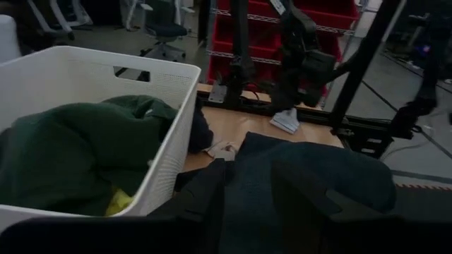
Must the end effector translate rightward to align with the forest green garment near (80, 147)? (yes/no) No
In gripper coordinates, how is the yellow cloth near (121, 200) offset from the fingertips? Left: 0.164 meters, down: 0.154 meters, forward: 0.177 meters
How far does the hand need to go straight ahead to be even with the forest green garment near (80, 147)? 0.178 meters
